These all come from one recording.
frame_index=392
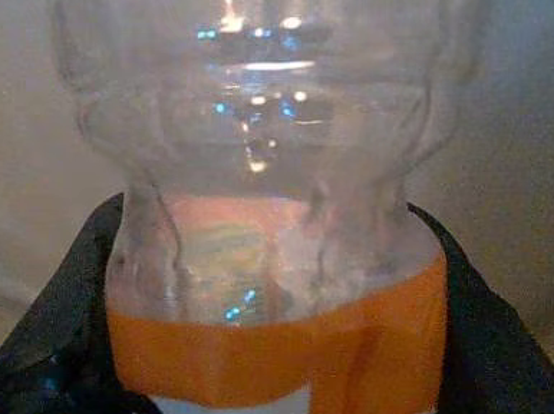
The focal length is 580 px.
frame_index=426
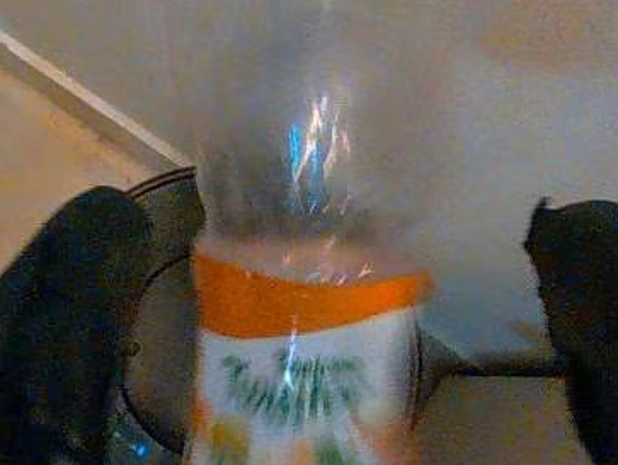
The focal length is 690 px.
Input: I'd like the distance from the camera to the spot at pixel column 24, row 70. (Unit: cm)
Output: Roughly 67cm.
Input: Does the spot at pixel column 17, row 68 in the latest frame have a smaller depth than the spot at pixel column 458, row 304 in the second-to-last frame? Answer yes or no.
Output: No.
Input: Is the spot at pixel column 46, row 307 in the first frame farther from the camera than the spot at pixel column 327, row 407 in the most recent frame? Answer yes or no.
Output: No.
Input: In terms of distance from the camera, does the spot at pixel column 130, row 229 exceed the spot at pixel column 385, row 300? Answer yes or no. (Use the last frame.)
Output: No.
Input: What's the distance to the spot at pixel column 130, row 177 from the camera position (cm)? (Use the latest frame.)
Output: Roughly 71cm.
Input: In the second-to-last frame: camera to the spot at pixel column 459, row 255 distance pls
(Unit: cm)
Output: Roughly 8cm.
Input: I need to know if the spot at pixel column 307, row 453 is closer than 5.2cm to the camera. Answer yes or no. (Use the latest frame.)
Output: No.
